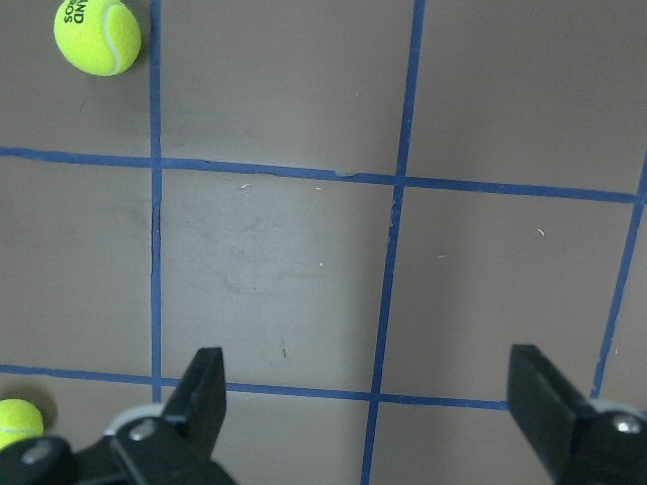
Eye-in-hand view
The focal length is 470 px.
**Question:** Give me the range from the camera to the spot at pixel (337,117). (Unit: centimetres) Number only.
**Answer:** 45.0

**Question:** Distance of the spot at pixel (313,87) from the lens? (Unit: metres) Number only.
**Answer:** 0.443

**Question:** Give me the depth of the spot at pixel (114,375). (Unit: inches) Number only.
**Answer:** 20.2

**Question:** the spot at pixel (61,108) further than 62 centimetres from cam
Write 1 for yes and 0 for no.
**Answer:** 0

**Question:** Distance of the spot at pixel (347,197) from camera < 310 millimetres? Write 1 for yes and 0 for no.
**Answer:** 0

